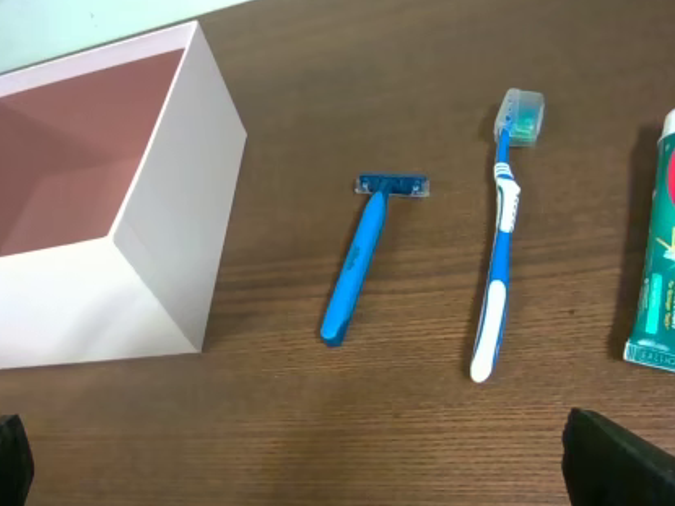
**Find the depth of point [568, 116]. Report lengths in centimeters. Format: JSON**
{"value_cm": 33.0}

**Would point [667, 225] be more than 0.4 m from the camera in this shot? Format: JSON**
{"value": false}

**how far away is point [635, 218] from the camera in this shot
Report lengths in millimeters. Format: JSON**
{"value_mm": 271}

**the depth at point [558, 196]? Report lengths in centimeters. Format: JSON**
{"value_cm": 29.1}

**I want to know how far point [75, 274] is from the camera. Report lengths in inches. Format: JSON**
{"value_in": 8.7}

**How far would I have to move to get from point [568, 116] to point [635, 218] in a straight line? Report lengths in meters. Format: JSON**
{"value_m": 0.088}

